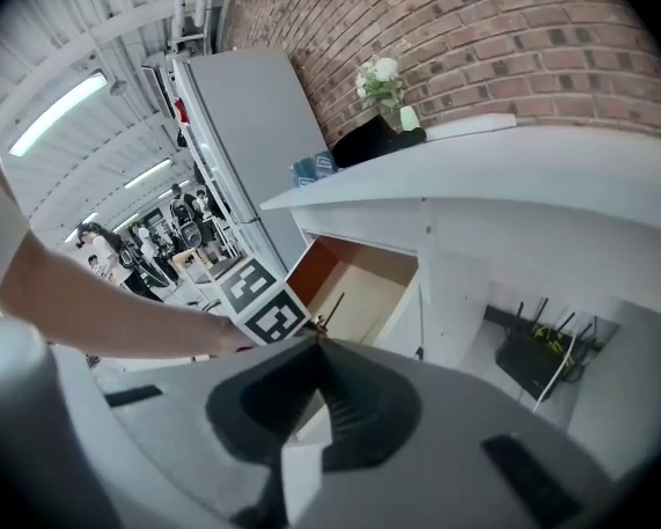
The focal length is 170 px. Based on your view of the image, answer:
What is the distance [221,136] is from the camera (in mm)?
528

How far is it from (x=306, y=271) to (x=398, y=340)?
28.4 cm

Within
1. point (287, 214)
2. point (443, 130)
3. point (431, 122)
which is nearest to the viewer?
point (443, 130)

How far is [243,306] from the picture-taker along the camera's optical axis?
0.499 feet

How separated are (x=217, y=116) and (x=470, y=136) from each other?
85.0 cm

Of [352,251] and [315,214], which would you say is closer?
[315,214]

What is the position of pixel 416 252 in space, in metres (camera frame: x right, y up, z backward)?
(0.092, 0.012, -0.178)

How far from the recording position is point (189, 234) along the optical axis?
2.469m

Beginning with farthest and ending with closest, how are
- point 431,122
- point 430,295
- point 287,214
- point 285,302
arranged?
point 287,214, point 431,122, point 430,295, point 285,302

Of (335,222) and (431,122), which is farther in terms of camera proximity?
(431,122)

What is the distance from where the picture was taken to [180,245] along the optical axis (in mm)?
3042

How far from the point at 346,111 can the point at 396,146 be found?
1.894ft

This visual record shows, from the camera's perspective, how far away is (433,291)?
0.196 metres

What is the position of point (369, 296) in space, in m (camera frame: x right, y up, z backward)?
(0.081, -0.067, -0.353)

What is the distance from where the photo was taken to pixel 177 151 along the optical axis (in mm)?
2737

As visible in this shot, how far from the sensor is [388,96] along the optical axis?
42.5 cm

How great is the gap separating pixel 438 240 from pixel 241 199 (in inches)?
28.66

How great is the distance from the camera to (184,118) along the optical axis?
1.832 feet

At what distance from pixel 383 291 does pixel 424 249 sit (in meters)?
0.183

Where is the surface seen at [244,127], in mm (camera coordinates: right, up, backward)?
(-359, 575, -569)

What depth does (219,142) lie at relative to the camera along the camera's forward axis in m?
0.534

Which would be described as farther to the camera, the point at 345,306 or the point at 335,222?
the point at 345,306

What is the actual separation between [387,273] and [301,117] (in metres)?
0.860
